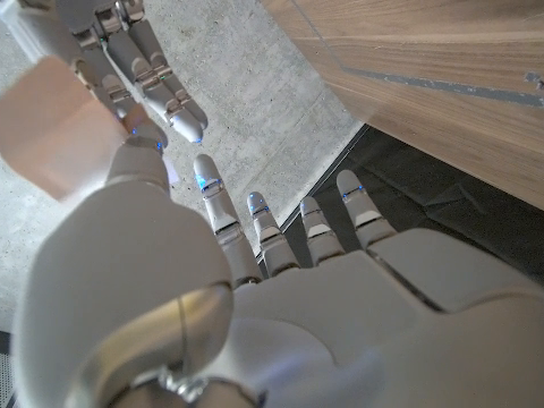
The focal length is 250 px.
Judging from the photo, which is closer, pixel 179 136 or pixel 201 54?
pixel 201 54

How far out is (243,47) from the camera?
76.1 centimetres

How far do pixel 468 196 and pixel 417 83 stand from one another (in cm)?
30.6

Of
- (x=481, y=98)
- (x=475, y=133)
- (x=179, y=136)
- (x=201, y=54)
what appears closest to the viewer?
(x=481, y=98)

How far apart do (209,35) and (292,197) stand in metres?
0.588

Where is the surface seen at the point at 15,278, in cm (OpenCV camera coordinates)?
(-101.9, 27.0, 90.5)

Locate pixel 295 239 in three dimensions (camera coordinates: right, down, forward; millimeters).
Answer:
(83, 124, 954)

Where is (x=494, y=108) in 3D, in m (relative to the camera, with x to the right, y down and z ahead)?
(0.273, -0.108, 0.342)

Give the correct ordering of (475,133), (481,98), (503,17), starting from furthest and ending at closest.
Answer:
(475,133) → (481,98) → (503,17)

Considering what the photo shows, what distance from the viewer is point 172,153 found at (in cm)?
84.6

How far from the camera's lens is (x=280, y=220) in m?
1.060

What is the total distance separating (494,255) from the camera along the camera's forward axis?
51.4 centimetres

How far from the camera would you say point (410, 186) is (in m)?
0.708

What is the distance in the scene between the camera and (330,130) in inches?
37.26

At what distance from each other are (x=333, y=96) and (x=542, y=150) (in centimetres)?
63.1

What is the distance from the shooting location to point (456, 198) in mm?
612

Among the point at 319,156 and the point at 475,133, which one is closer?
the point at 475,133

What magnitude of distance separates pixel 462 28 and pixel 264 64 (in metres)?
0.607

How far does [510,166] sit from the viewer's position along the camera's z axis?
42.1 centimetres

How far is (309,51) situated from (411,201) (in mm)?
460

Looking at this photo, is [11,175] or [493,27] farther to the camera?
[11,175]

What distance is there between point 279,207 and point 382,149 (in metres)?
0.417

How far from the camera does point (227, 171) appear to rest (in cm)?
92.1
